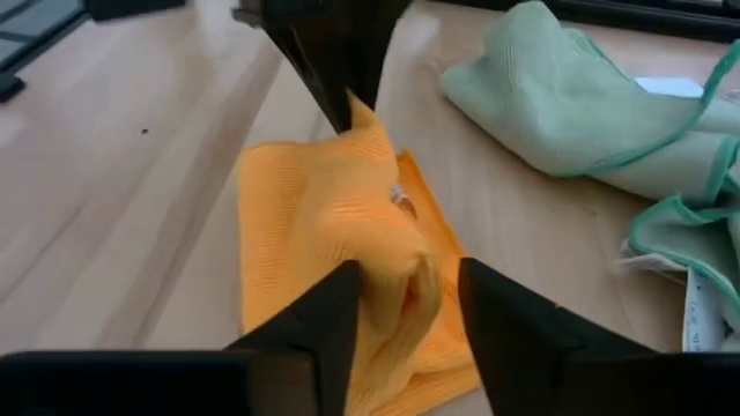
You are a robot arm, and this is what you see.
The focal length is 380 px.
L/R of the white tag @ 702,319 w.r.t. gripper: Right.
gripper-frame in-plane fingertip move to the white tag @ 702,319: Right: 15.5 cm / down: 6.1 cm.
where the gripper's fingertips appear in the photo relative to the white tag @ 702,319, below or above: Above.
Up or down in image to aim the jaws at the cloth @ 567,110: Up.
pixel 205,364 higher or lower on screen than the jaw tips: Lower.
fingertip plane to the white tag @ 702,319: 6.0 cm.
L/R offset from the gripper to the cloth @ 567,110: Right: 12.2 cm.
